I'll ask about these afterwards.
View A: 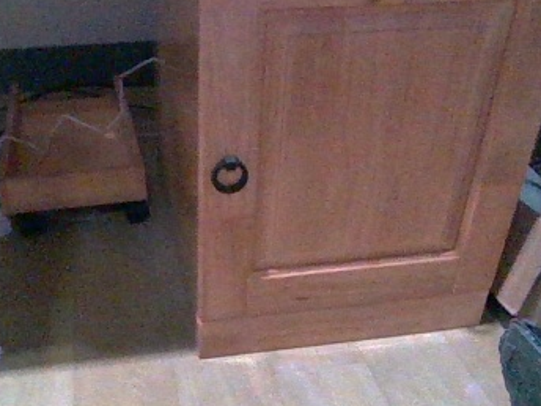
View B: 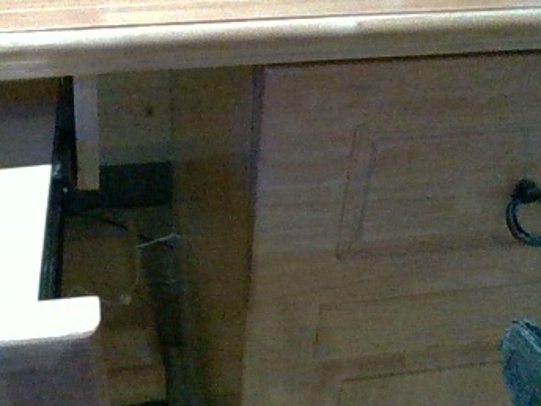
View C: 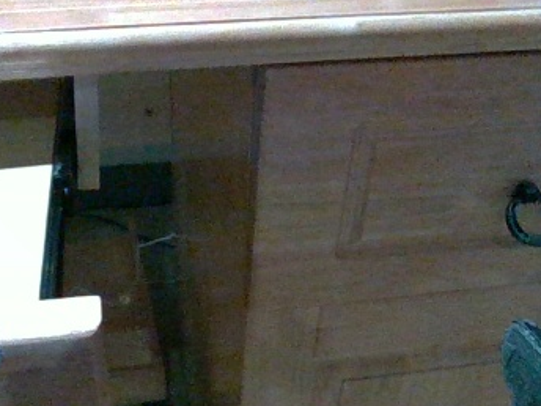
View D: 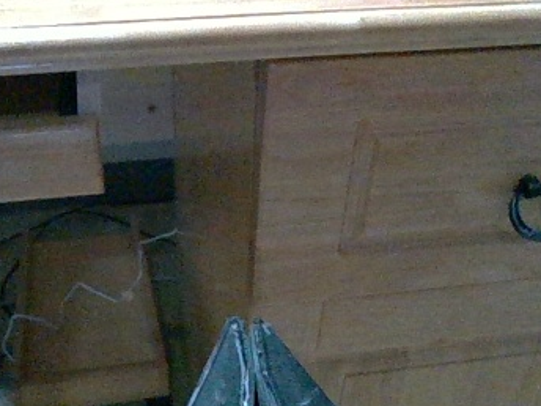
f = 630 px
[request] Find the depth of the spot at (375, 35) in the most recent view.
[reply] 0.369 m
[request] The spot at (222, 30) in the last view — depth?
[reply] 0.351 m
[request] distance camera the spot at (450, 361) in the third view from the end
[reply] 0.557 m
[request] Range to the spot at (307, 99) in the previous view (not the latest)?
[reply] 0.386 m
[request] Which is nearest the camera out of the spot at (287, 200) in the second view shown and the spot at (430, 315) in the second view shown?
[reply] The spot at (287, 200) in the second view shown
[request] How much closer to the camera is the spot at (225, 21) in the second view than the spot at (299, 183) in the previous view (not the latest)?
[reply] 0.065 m
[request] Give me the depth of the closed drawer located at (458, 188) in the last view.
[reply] 0.452 m
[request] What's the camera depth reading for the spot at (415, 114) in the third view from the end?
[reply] 0.409 m
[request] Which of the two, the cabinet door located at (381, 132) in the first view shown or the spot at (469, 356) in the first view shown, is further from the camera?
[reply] The spot at (469, 356) in the first view shown
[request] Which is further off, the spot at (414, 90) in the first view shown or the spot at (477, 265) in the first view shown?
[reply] The spot at (477, 265) in the first view shown
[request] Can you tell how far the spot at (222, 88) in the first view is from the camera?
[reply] 0.653 m
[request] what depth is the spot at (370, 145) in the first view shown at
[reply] 0.738 m
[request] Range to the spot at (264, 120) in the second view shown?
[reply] 0.387 m
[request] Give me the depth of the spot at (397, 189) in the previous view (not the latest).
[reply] 0.440 m
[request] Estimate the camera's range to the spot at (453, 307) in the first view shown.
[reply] 0.890 m
